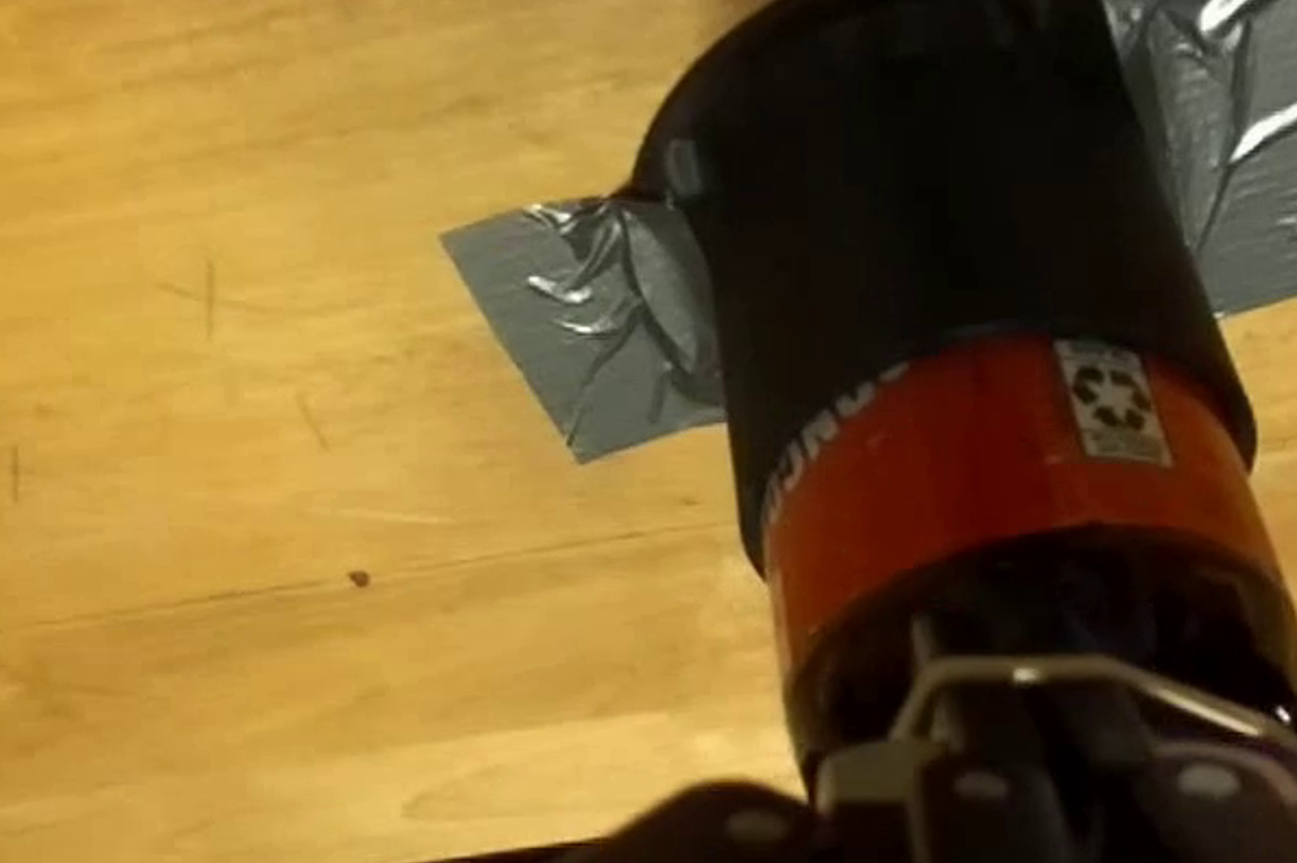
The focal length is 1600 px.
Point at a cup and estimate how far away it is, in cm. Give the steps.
Location: (986, 354)
Edge pixels: (733, 460), (1209, 309)
Size in pixels = sqrt((1209 - 733)**2 + (460 - 309)**2) = 499 px
Actual size ~ 7.1 cm
Depth = focal length * actual size / size in pixels = 1600 * 7.1 / 499 = 22.8 cm
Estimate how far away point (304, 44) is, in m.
0.25
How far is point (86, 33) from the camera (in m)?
0.24
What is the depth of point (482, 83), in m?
0.26
